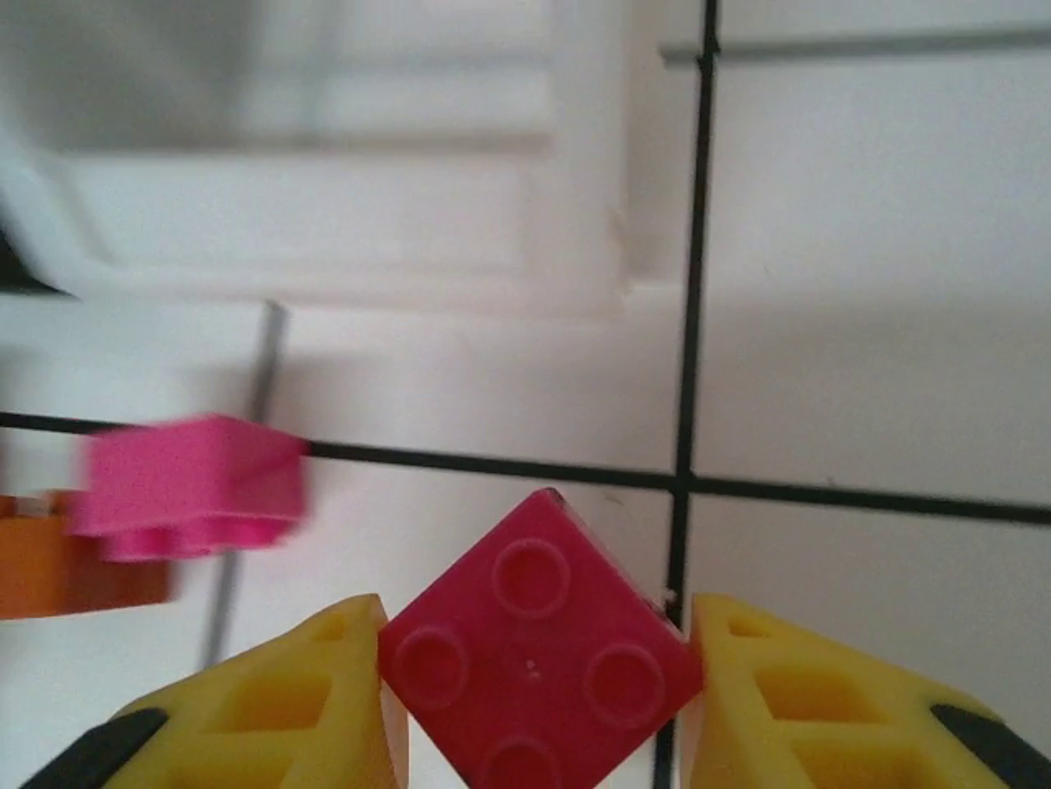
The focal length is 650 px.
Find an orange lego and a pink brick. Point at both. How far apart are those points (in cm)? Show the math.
Orange lego: at (56, 574), depth ≈ 12.2 cm
Pink brick: at (537, 669), depth ≈ 7.5 cm
Difference in the image plane ≈ 9.0 cm
Depth difference = 12.2 - 7.5 = 4.7 cm
Distance = √(difference in the image plane² + depth difference²) = √(9.0² + 4.7²) = 10.2 cm
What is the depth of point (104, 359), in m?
0.168
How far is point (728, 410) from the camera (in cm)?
13.3
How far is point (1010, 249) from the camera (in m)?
0.128
